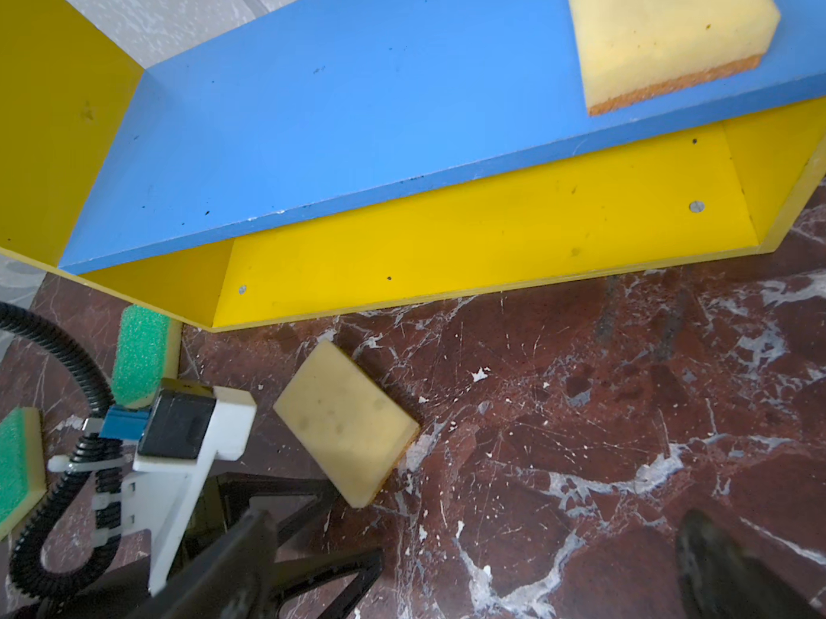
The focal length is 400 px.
Input: In a 1x2 grid whose cells are indexed by increasing x, which cell contains the pale yellow sponge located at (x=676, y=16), column 1 or column 0?
Output: column 1
Input: Were the pale yellow sponge exchanged with an item placed at the very middle of the picture, in which direction, left or right, would the pale yellow sponge be carried?
Output: left
